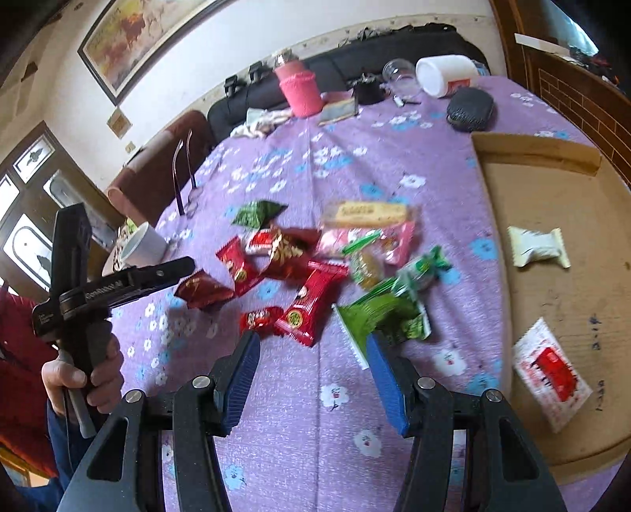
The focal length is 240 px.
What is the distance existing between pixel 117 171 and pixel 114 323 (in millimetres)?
2865

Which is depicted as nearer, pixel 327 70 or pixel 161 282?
pixel 161 282

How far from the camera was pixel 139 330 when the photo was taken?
0.962 feet

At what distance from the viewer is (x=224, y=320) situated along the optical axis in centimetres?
23.4

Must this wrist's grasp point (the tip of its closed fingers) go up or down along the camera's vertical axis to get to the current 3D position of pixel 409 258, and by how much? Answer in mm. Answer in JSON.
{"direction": "up", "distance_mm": 47}

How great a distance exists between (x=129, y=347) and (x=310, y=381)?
304 mm

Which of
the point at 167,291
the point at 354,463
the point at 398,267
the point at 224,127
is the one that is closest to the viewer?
the point at 354,463

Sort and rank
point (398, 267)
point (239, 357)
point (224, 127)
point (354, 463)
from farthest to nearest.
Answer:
point (224, 127) > point (398, 267) > point (354, 463) > point (239, 357)

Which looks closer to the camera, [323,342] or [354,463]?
[354,463]

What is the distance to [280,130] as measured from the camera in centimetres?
48.7

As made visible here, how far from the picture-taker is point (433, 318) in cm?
14.9

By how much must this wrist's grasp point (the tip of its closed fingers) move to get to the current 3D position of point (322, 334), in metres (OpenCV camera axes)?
(0.007, 0.012, 0.052)

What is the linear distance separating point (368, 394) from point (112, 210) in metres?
3.48

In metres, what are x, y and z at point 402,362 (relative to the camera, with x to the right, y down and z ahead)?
(0.037, 0.037, 0.088)

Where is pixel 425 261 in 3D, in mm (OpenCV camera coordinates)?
(79, -7, 156)

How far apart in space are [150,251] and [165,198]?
118.4 cm

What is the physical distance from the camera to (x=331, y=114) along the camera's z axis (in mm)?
428

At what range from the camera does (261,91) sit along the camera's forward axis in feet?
3.86

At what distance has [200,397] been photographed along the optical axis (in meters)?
0.07

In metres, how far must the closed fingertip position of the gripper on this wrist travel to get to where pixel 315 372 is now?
0.05

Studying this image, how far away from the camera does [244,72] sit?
1.22 meters

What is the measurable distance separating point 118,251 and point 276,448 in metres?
2.67

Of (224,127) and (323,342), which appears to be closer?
(323,342)

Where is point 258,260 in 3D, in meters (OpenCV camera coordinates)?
(-0.058, -0.013, 0.262)

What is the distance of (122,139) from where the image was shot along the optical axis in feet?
5.43

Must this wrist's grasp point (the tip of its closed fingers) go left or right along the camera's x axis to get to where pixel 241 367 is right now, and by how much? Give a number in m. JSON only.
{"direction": "left", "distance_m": 0.029}

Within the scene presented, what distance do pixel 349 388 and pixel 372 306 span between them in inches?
2.36
